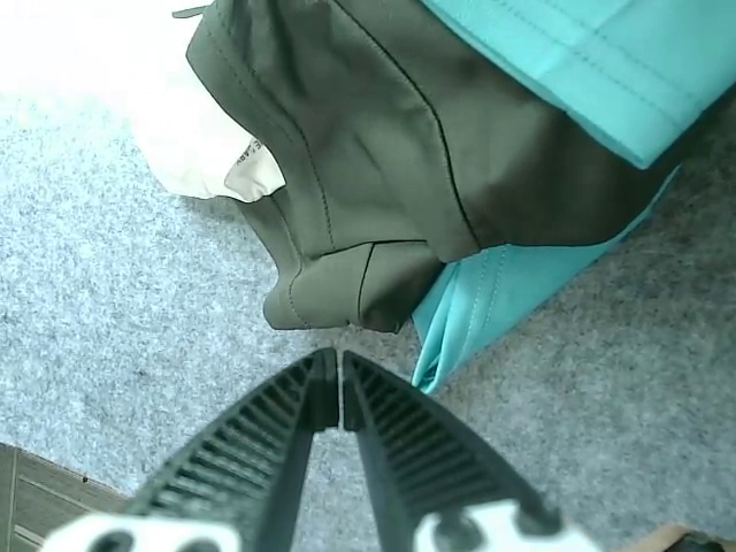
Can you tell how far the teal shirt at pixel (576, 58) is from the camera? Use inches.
4.7 inches.
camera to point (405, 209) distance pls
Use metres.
0.169 metres.
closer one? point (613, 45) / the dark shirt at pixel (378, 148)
Point (613, 45).
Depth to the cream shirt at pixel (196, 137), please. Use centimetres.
19.9 centimetres.
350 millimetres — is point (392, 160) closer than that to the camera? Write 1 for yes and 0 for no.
1
